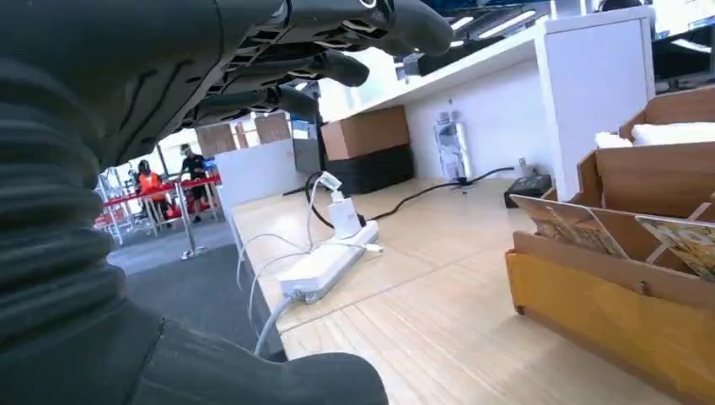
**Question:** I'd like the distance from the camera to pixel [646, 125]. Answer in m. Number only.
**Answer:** 0.301

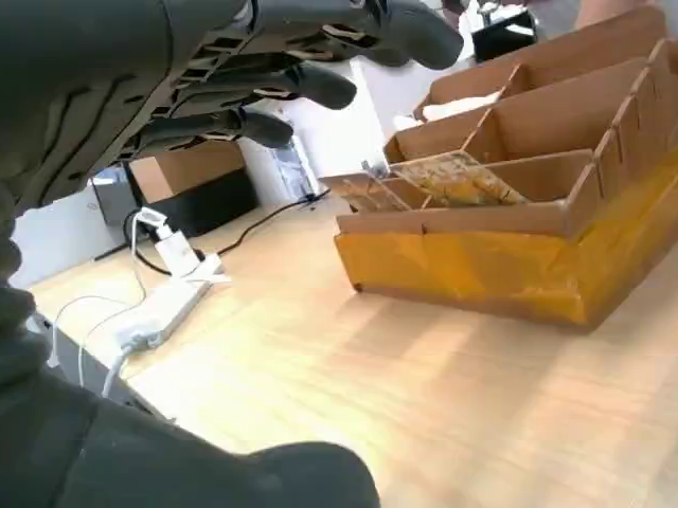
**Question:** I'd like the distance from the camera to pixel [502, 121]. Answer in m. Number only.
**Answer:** 0.342

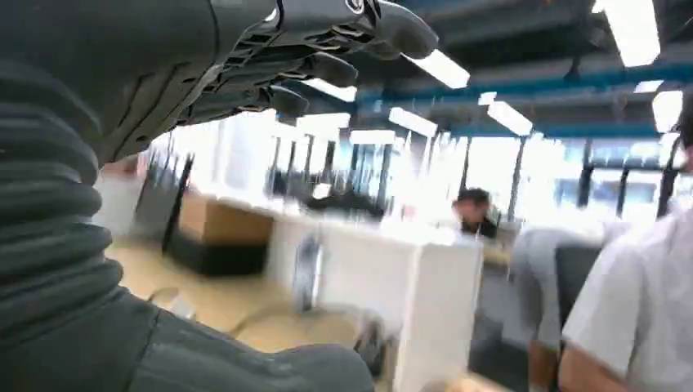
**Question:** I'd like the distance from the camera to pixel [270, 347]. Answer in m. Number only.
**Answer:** 0.562

